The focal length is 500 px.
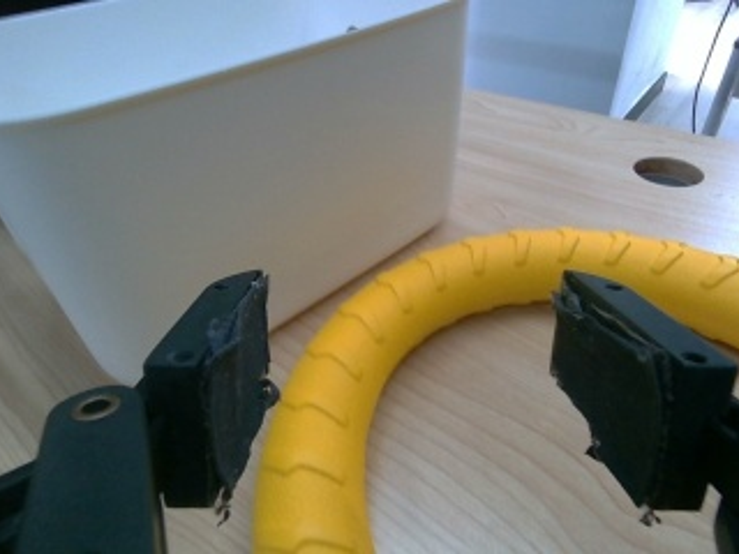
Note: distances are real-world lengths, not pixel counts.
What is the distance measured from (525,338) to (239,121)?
0.178 meters

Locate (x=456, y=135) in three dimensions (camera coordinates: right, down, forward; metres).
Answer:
(0.053, -0.087, 0.309)

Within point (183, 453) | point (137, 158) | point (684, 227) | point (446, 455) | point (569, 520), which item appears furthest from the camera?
point (684, 227)

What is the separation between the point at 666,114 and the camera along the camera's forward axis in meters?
1.851

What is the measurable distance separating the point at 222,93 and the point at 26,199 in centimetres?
7.6

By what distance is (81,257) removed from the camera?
18.8 centimetres

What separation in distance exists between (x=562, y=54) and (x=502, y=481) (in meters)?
1.692

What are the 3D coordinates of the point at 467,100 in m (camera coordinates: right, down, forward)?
(0.104, -0.187, 0.530)

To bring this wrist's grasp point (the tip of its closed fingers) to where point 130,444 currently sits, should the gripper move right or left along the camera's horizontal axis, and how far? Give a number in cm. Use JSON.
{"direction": "left", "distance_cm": 3.7}

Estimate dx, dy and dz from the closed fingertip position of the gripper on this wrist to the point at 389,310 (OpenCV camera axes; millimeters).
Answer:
(1, 9, 126)

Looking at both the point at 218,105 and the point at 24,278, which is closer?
the point at 218,105

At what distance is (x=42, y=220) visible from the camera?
0.573ft

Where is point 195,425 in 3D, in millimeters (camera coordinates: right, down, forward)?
(-24, 21, 69)

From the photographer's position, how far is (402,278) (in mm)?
251

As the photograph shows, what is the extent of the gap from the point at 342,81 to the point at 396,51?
0.112ft

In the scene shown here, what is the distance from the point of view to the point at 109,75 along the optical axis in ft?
1.032

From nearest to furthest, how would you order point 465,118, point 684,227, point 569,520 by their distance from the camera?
point 569,520, point 684,227, point 465,118

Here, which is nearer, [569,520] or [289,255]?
[569,520]

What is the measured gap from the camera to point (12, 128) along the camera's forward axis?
0.494ft

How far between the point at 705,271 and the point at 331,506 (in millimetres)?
208

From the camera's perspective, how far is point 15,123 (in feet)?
0.492

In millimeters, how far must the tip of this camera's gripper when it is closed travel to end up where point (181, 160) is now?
119

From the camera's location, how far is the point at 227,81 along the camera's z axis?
0.597 ft

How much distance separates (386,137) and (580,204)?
17.9 centimetres

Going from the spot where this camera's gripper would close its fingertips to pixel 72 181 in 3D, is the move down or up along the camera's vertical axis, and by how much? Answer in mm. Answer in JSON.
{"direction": "up", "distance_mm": 38}

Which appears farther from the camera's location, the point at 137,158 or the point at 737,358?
the point at 737,358

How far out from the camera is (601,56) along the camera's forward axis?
5.005 ft
